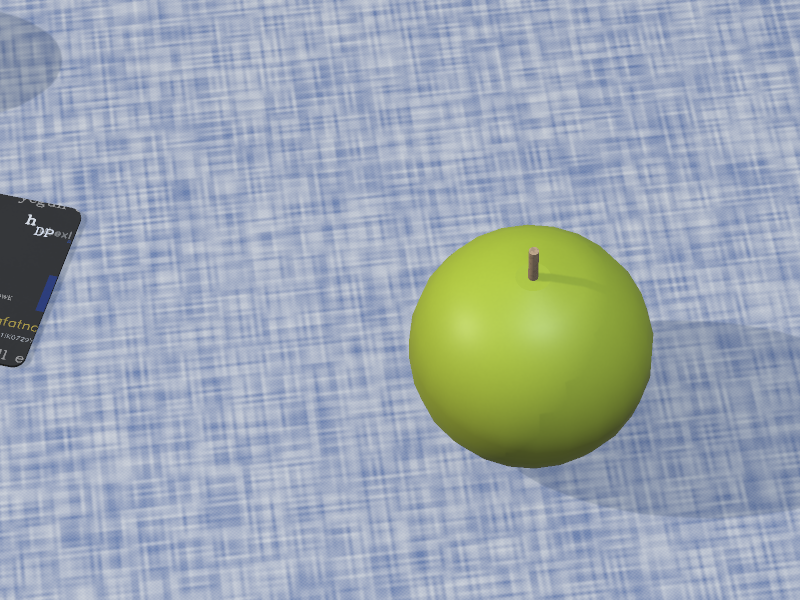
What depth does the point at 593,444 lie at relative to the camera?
2.942 ft

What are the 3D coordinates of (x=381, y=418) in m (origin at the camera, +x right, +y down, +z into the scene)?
(-0.005, 0.030, 0.929)

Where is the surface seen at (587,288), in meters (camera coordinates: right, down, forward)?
(0.046, -0.003, 0.886)

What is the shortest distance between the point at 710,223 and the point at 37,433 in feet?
0.615

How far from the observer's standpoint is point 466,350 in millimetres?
882

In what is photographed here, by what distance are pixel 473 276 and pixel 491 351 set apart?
0.021m

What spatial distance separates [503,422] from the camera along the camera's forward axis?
884 millimetres

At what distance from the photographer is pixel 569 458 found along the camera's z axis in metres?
0.899

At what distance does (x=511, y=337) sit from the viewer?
87.9 centimetres

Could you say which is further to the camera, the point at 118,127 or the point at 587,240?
the point at 118,127

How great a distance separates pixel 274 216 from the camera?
970 mm

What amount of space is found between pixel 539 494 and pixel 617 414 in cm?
3.5

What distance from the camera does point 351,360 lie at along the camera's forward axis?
94.0cm

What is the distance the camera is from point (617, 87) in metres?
0.997

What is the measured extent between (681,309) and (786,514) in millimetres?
69

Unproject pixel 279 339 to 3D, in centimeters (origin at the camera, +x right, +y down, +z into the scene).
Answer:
(-3.1, 1.0, 94.5)

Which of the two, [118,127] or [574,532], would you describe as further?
[118,127]

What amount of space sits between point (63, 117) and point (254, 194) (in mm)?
60

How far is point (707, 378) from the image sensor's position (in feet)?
3.070

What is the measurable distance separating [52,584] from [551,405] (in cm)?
13.2
